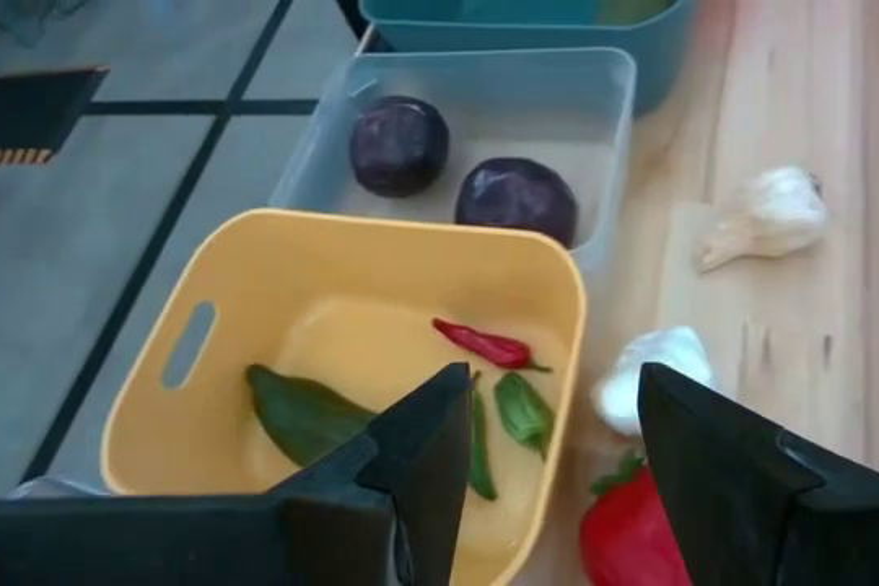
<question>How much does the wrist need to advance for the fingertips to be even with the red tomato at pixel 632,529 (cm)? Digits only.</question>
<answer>5.0</answer>
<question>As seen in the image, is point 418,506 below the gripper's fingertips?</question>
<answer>yes</answer>
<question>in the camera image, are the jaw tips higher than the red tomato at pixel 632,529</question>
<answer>yes</answer>
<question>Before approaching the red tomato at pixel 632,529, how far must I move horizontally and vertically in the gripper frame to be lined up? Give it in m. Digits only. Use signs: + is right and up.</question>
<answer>[+0.034, -0.085]</answer>
